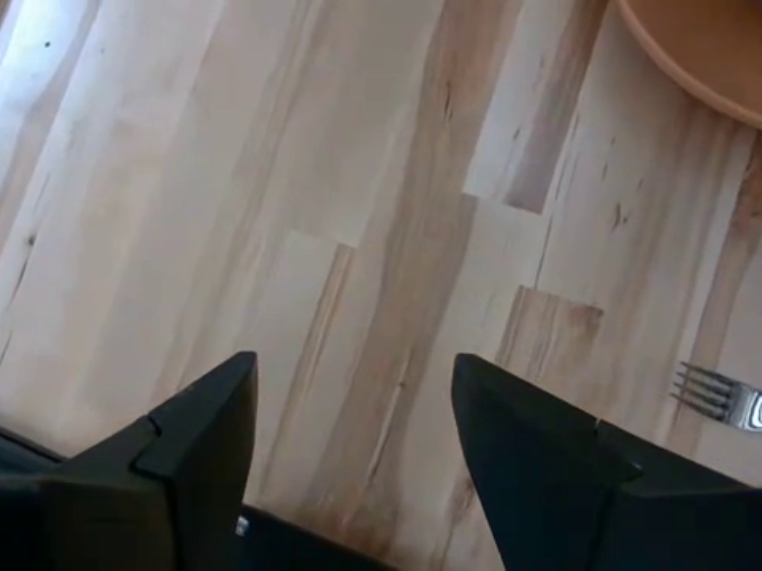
Straight-line range from the fingertips to the fork: 9.7 inches.
